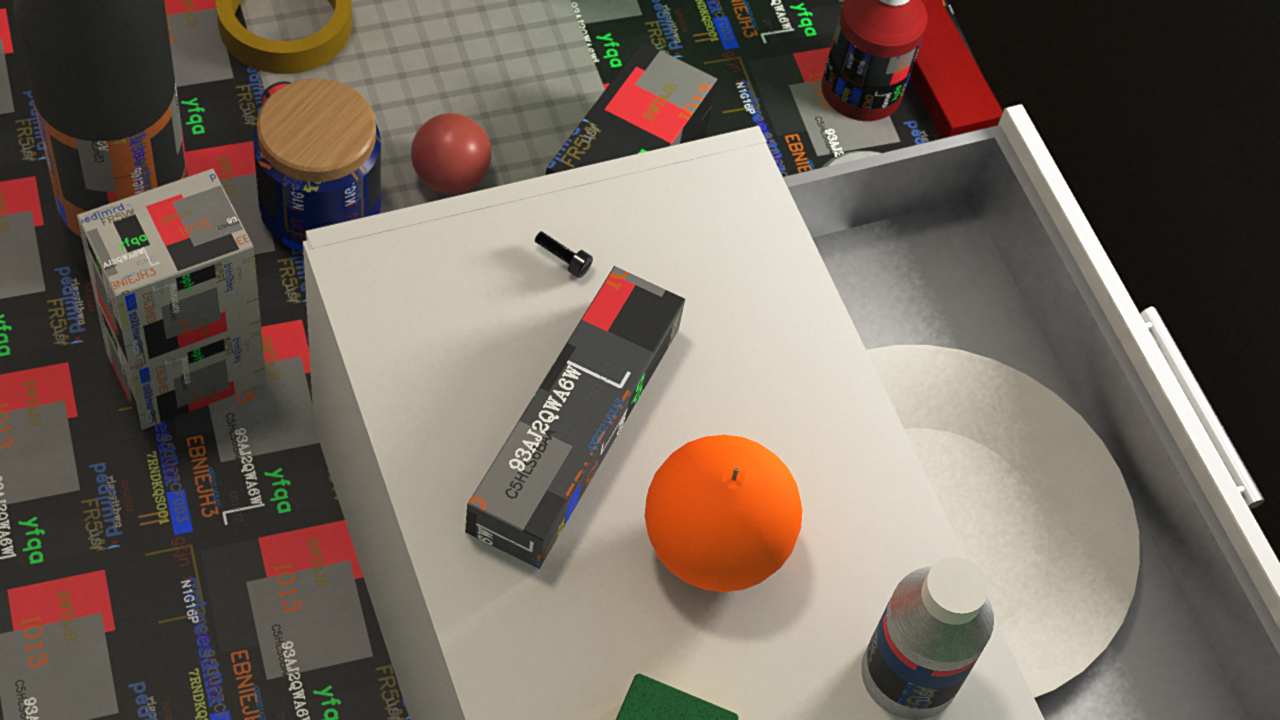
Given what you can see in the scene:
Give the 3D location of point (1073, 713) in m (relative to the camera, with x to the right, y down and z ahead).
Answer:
(0.249, 0.203, 1.197)

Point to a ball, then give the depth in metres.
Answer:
[451, 153], 1.438 metres

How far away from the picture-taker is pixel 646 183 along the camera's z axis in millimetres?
1244

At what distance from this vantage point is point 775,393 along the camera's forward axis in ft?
3.859

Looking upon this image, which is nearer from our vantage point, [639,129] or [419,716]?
[419,716]

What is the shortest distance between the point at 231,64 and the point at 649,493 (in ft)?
1.995

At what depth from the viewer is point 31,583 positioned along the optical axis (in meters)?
1.295

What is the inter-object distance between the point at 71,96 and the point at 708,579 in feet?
1.638

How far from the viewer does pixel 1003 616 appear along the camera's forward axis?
122.1cm

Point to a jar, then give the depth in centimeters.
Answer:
(316, 159), 136.6 centimeters

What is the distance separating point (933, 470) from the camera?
1.268m

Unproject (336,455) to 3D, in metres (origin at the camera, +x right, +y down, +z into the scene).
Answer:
(-0.189, 0.060, 1.298)

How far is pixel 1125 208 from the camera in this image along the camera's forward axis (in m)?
1.695

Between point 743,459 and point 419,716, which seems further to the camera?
point 419,716

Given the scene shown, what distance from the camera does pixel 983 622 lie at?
101.9cm

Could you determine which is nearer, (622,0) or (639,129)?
(639,129)

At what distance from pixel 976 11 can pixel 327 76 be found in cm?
66.4

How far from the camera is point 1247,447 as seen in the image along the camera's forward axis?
1579 millimetres

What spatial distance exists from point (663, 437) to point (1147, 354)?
303 mm
